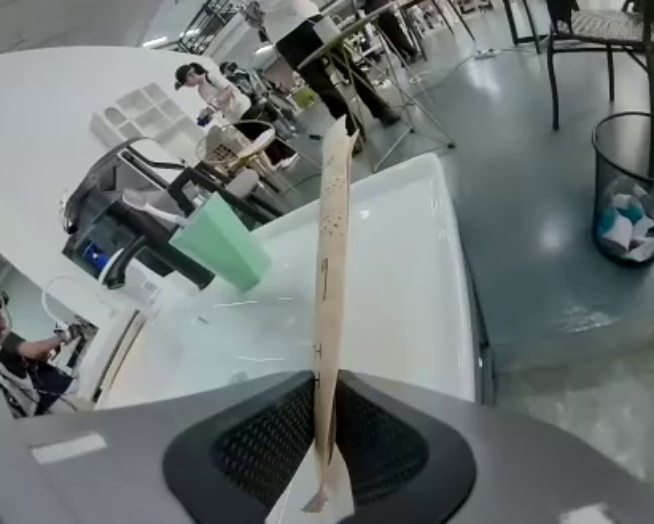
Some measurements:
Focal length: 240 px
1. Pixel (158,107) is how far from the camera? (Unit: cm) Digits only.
226.4
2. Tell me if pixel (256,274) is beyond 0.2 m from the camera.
Yes.
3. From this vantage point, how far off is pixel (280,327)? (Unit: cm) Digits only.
20.0
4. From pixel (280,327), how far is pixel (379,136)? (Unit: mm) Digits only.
1633
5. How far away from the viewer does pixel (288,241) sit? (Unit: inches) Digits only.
10.6
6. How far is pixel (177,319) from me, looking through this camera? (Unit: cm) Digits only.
36.4
